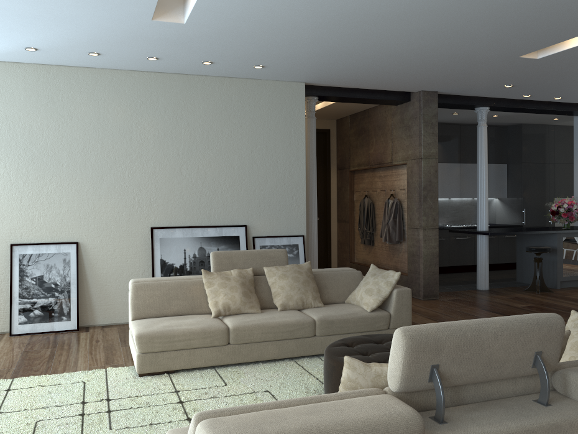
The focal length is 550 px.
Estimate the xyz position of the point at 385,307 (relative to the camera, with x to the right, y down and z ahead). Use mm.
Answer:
(931, 877, 5357)

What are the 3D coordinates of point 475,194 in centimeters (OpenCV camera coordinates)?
(385, -47, 1140)

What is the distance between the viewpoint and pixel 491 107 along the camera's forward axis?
28.7 feet

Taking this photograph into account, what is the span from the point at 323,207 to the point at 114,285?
5051 mm

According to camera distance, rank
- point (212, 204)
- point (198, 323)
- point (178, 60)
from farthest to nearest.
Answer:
point (212, 204) → point (178, 60) → point (198, 323)

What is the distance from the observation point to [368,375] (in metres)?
2.23

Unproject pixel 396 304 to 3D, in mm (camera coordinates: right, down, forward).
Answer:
(1016, 827, 5234)

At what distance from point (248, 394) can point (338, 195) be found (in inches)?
269

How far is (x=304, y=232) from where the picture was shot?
7.28m

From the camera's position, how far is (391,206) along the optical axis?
28.4 feet

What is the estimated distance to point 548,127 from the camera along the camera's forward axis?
11477mm

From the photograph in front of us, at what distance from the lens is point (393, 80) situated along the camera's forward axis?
716cm

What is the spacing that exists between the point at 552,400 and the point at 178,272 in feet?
16.2

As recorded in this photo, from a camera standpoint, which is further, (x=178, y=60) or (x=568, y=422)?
(x=178, y=60)

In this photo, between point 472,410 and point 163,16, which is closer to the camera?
point 472,410

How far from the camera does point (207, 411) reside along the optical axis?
6.41ft

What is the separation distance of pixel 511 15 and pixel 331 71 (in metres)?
2.41

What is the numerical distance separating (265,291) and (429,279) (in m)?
3.39

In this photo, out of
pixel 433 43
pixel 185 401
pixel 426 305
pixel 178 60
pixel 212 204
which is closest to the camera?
pixel 185 401

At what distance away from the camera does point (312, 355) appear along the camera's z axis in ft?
16.5

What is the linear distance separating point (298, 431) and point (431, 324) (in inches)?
27.3

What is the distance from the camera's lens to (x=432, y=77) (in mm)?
7001

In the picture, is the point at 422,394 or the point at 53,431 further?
the point at 53,431
